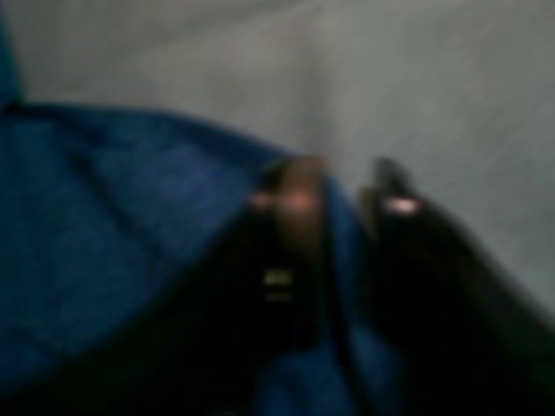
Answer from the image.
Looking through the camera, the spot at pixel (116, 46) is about 18.6 centimeters away.
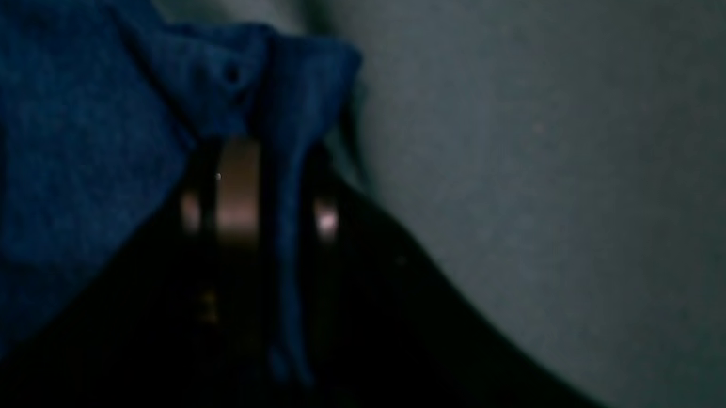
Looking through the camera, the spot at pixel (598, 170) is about 9.8 centimeters away.
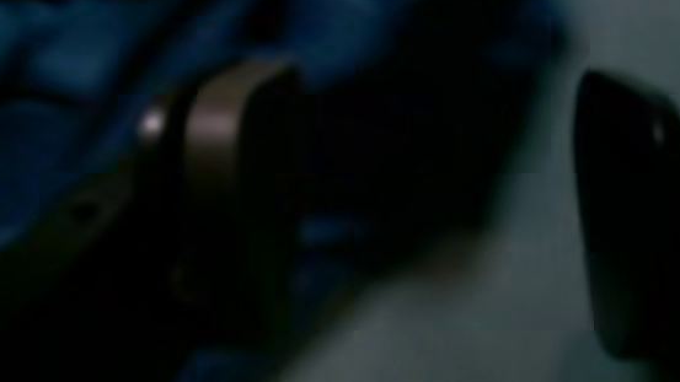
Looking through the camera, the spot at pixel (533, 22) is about 15.2 centimeters away.
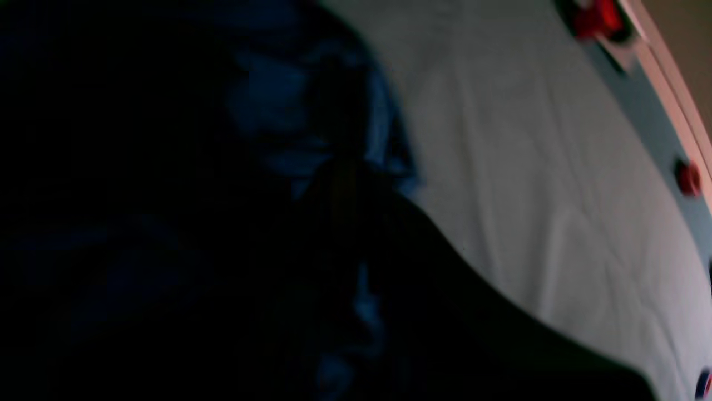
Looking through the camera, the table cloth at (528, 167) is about 25.7 centimeters away.
